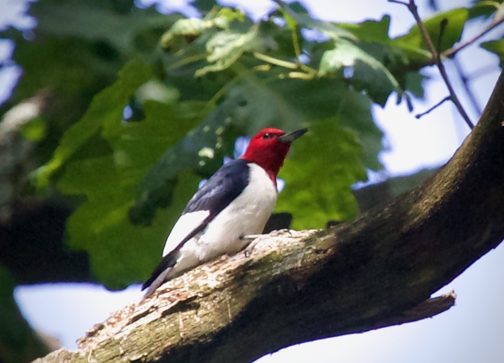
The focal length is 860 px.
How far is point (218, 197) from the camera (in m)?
0.82
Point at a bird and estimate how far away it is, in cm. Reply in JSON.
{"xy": [226, 208], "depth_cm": 81.6}
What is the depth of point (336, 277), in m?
0.66
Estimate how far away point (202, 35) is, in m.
0.75
